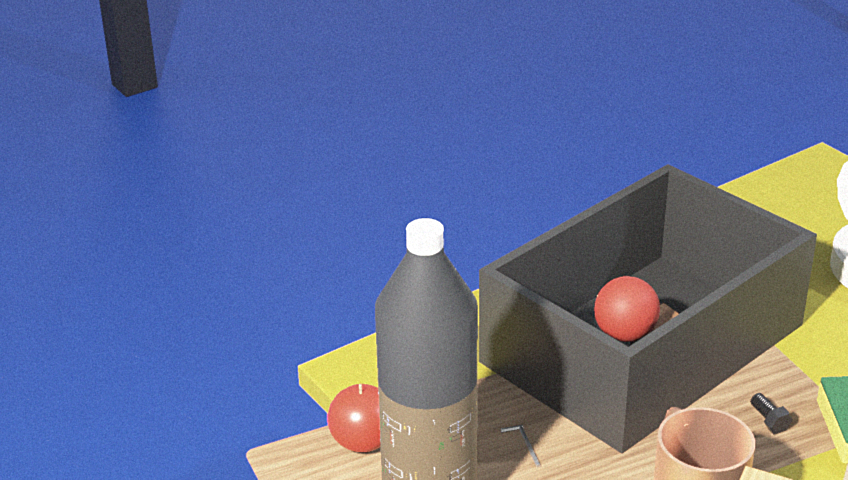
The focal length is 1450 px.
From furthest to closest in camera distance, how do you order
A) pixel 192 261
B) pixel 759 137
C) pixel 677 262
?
pixel 759 137, pixel 192 261, pixel 677 262

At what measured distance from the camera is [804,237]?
1516mm

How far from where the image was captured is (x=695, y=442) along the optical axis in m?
1.34

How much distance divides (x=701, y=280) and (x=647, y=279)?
61 mm

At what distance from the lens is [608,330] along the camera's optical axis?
148.0 cm

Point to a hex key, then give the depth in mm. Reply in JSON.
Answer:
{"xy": [525, 439], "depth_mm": 1435}

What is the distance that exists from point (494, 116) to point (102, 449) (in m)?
1.35

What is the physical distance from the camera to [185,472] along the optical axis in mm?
2422

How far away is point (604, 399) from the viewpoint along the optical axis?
1407 mm

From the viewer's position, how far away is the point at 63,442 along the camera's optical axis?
8.166 feet

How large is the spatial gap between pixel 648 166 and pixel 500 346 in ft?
5.88

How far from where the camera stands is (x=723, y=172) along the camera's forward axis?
319.6cm

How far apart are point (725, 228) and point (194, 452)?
1.18 meters

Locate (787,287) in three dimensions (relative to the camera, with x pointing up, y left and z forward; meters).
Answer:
(-0.050, -0.382, 1.524)

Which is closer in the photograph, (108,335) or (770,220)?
(770,220)

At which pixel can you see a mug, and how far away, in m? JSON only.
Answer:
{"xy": [702, 445], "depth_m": 1.338}

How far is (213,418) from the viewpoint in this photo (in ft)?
8.32

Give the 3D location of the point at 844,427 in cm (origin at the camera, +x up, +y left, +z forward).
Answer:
(-18.1, -40.6, 140.1)

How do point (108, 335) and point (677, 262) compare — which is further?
point (108, 335)
